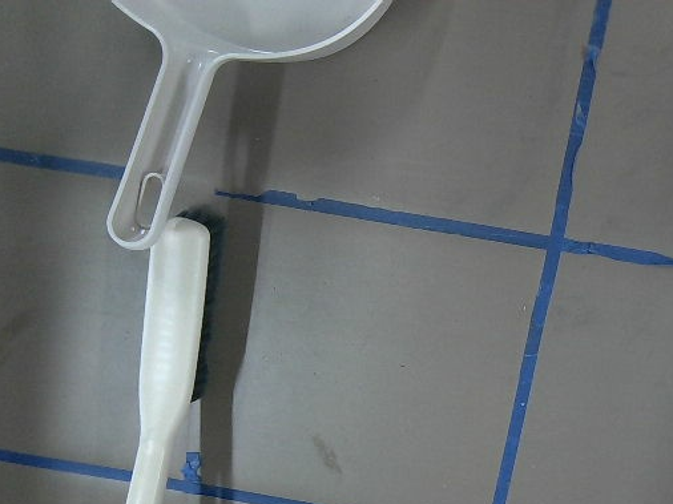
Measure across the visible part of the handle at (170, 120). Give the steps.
Actual span ≈ 12.6 cm
Endpoints: (132, 247), (192, 49)
Span in the image = √((192 − 132)² + (247 − 49)²) = 207 px
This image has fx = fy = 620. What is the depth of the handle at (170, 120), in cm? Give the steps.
Depth = focal length × actual span ÷ span in the image = 620 × 12.6 ÷ 207 = 37.7 cm
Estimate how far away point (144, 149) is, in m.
0.373
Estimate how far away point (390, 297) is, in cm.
46.0
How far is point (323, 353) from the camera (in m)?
0.471
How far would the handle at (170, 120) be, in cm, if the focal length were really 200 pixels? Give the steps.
Depth = focal length × actual span ÷ span in the image = 200 × 12.6 ÷ 207 = 12.2 cm
